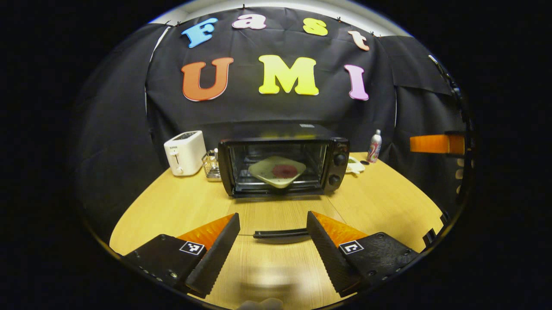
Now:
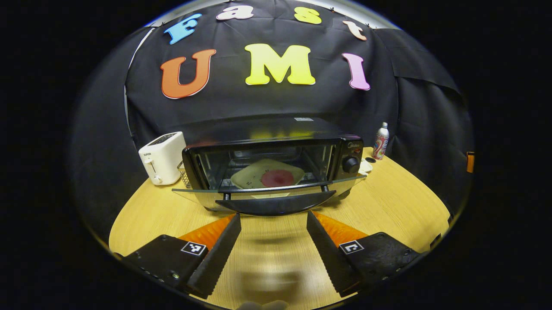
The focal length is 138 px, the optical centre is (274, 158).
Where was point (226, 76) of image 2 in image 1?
[242, 84]
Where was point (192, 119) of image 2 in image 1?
[210, 120]
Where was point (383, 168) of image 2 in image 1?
[378, 171]
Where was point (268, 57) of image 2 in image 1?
[278, 69]
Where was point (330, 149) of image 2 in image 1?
[325, 147]
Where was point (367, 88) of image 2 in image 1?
[366, 98]
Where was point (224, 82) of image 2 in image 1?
[240, 89]
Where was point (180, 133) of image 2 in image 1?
[200, 132]
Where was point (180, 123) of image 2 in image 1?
[199, 123]
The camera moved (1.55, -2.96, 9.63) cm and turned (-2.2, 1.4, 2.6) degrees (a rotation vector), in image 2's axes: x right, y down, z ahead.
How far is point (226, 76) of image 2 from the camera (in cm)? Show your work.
Same point in image 1: (242, 84)
Lens distortion: too large to triangulate
Estimated depth ≈ 48.7 cm
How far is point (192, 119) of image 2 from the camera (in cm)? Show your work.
Same point in image 1: (210, 120)
Lens distortion: too large to triangulate
Estimated depth ≈ 52.9 cm
